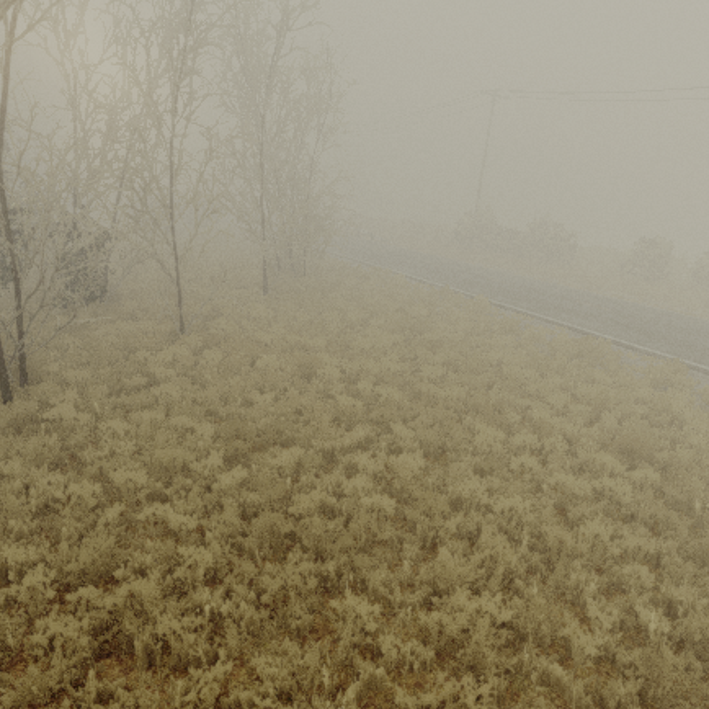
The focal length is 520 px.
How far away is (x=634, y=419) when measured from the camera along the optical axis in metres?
11.3

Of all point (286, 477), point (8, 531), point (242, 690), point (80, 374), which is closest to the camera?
point (242, 690)

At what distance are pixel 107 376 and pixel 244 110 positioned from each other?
16.0m

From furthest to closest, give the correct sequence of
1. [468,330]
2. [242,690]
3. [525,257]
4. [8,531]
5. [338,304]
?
[525,257]
[338,304]
[468,330]
[8,531]
[242,690]

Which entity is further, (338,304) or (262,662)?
(338,304)

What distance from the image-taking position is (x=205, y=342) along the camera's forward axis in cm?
1451

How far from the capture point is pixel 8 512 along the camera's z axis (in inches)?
283

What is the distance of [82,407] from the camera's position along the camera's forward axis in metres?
10.2

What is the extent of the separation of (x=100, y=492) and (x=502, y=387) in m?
9.10

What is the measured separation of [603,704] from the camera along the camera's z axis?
205 inches

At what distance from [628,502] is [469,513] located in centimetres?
257

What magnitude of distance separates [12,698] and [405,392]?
348 inches

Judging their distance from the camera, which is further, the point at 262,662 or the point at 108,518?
the point at 108,518

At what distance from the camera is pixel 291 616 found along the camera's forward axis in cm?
602

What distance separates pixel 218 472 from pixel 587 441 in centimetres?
692

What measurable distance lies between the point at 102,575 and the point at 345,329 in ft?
37.4

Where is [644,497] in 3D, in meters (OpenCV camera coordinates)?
(4.66, 2.29, 8.29)

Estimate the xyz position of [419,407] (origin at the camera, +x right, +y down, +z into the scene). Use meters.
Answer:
(1.39, 1.13, 11.11)

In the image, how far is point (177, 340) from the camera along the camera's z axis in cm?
1456

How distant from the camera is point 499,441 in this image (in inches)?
387

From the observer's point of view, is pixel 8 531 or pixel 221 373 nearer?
pixel 8 531

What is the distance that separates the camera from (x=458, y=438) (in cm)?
978

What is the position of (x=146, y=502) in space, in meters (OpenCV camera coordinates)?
(-3.04, 2.16, 7.77)
